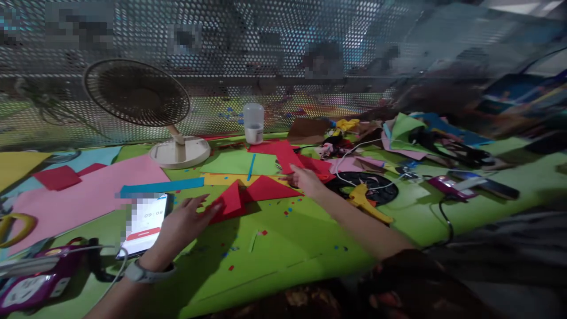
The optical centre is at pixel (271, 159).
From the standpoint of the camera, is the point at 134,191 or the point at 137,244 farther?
the point at 134,191

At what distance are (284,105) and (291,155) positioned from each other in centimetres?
61.7

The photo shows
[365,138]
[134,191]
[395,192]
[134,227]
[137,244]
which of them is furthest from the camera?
[365,138]

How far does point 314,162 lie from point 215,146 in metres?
0.397

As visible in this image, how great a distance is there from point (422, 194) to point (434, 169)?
0.654 feet

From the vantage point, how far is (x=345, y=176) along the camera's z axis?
0.473 m

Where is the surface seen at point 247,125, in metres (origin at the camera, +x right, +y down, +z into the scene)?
(-0.088, -0.162, 0.507)

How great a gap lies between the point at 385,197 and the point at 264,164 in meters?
0.394

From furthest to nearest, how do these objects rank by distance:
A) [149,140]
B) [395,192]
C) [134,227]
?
[149,140] → [395,192] → [134,227]

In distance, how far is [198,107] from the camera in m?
0.824

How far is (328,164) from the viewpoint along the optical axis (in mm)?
515

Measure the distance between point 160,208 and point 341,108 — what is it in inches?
41.70

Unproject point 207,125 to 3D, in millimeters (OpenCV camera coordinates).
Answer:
(-366, -257, 798)

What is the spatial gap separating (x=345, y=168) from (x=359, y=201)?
17.1cm

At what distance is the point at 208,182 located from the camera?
43.1cm

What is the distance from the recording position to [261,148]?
553 mm

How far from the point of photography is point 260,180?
0.438 metres

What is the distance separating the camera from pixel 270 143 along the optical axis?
574mm

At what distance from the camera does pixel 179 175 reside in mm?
447

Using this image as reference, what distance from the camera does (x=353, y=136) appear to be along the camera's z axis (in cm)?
67.6

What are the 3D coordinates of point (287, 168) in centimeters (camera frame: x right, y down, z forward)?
(4.4, 3.3, 40.9)

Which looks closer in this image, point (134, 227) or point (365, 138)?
point (134, 227)

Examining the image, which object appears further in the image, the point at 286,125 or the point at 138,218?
the point at 286,125
